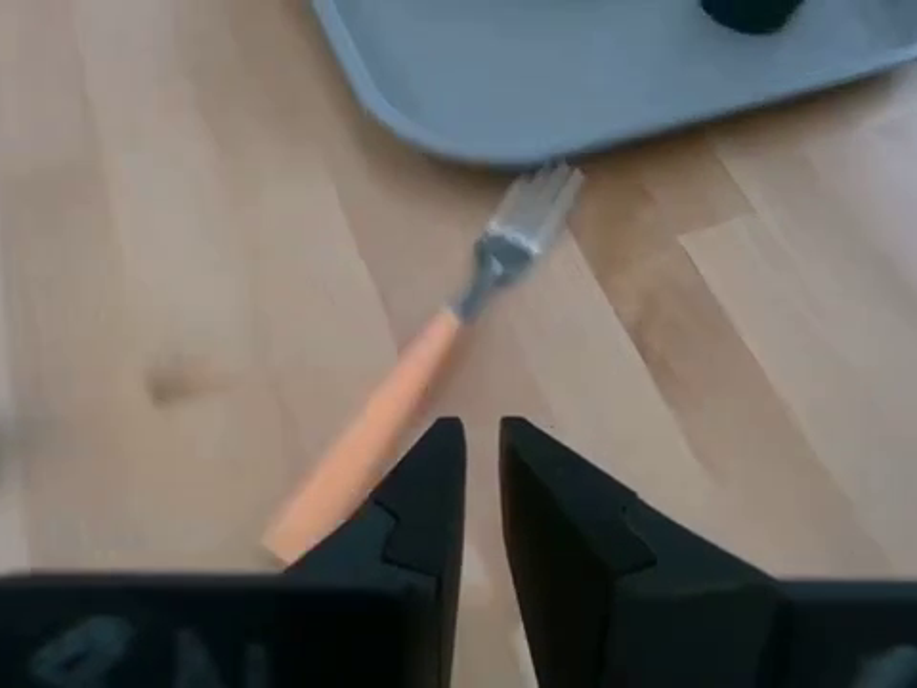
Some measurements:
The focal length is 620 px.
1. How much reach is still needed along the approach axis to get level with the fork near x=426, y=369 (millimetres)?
Still 122 mm.
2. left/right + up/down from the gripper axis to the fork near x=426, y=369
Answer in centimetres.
You'd move 1.1 cm to the left and 3.6 cm down.
